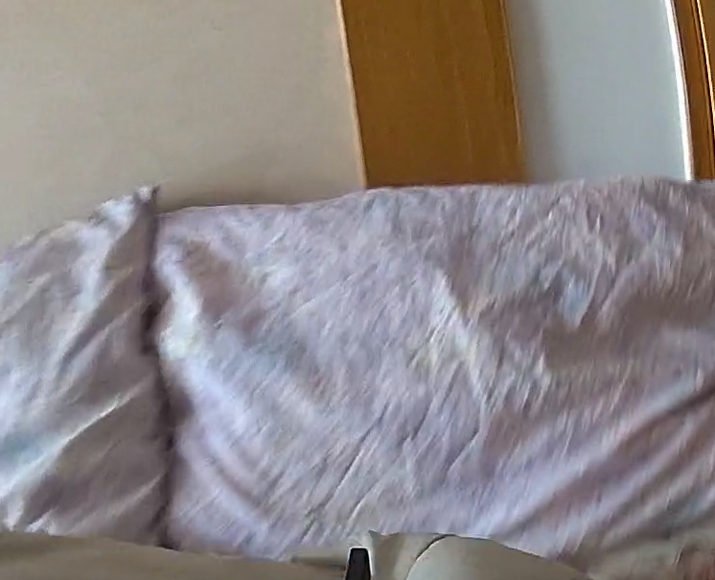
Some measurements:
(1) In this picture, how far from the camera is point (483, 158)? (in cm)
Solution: around 57.4 cm
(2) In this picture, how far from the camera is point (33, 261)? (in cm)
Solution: around 54.4 cm
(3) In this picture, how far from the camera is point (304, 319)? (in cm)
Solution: around 47.6 cm
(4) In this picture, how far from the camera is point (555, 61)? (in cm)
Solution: around 55.9 cm
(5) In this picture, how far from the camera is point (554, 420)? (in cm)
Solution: around 42.6 cm
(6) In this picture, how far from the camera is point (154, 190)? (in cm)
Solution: around 56.5 cm
